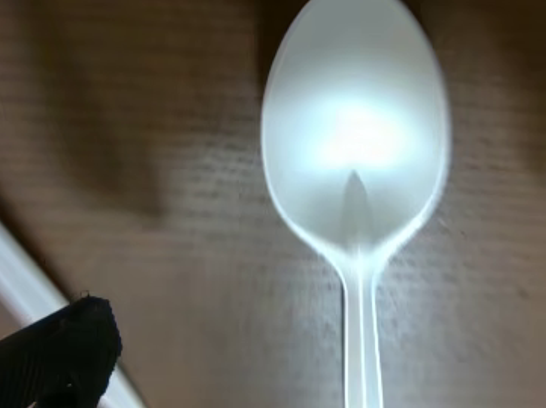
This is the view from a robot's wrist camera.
Image-frame vertical shift to point the fingers at the utensil handle located at <363, 383> = down
Image-frame vertical shift to point the fingers at the spoon located at <354, 106> = up
the spoon located at <354, 106> left/right from fingers (centimetres) = 0.4 right
camera range to the spoon located at <354, 106> (centimetres) = 9.2
the utensil handle located at <363, 383> approach depth from the fingertips (centimetres) = 2.8
side offset from the fingertips to the utensil handle located at <363, 383> (centimetres) = 0.8 right
